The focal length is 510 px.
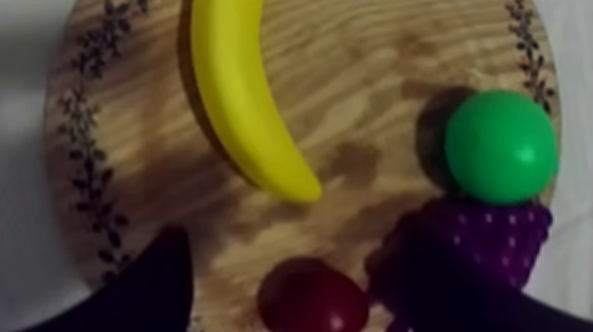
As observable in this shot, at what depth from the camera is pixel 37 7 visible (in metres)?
0.232

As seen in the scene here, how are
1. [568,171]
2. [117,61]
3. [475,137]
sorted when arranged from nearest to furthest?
[117,61]
[475,137]
[568,171]

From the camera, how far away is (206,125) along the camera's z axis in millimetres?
266

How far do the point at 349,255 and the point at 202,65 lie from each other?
0.143m

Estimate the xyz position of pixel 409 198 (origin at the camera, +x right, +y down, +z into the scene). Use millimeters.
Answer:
(70, 20, 306)

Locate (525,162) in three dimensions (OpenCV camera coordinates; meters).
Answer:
(0.125, -0.001, 0.255)

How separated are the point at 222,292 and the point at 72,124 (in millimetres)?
122

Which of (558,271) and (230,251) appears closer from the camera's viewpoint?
(230,251)

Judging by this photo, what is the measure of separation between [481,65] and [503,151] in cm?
7.7

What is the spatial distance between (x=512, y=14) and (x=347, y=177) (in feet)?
0.515

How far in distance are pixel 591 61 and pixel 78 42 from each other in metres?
0.362

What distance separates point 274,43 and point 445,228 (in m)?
0.145

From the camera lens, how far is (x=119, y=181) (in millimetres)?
248

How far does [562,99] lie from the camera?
338mm

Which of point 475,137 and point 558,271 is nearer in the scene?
point 475,137

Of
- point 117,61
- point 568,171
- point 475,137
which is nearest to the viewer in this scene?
point 117,61

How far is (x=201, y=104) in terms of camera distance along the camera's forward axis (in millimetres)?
262

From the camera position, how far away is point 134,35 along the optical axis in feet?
0.788

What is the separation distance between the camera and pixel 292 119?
0.279 metres

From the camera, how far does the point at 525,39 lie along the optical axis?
307mm

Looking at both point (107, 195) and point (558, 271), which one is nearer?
point (107, 195)

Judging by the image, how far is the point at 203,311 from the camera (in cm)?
27.1

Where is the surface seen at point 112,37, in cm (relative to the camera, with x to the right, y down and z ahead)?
(-9.2, -6.4, 23.6)
